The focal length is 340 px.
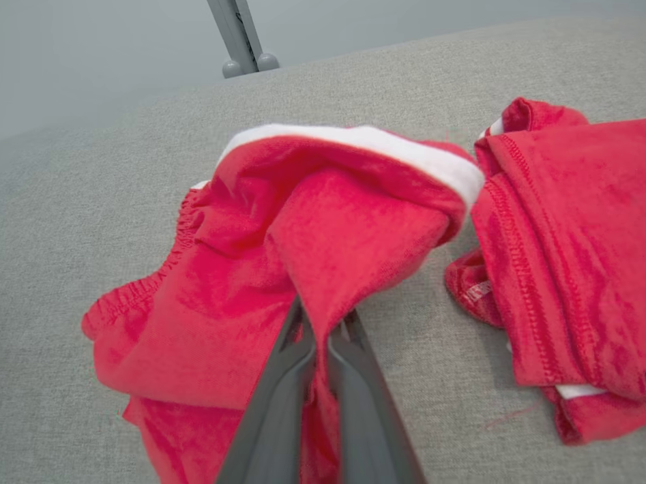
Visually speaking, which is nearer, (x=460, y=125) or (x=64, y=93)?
(x=460, y=125)

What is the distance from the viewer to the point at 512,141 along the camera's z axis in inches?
6.76

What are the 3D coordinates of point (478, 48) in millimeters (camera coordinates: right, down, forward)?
(139, -173, 314)

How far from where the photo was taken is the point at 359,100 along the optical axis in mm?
287

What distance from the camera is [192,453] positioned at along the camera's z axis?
11.1 cm

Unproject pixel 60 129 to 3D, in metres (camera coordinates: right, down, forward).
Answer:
(-0.305, -0.130, 0.385)

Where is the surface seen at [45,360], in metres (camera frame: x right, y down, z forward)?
(-0.171, 0.073, 0.193)

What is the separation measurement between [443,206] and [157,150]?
27.8 cm

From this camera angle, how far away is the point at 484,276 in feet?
0.515

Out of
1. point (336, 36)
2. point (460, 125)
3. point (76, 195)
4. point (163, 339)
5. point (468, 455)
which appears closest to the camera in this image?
point (163, 339)

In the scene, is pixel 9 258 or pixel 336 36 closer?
pixel 9 258

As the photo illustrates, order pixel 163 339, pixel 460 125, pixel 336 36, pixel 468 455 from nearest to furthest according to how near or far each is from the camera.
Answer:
pixel 163 339 → pixel 468 455 → pixel 460 125 → pixel 336 36

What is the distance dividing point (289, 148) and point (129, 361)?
0.089 metres

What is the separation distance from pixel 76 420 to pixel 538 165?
27.2 cm

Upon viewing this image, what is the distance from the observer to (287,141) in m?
0.103

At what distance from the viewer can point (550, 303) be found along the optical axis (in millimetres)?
129

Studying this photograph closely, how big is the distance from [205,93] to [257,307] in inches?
12.71

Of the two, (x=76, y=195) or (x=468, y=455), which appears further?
(x=76, y=195)

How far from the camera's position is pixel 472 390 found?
0.146 m

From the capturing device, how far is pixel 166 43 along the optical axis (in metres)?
0.637

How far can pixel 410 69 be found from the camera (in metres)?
0.306

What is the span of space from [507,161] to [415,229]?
10.0 cm

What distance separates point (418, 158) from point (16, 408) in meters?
0.255
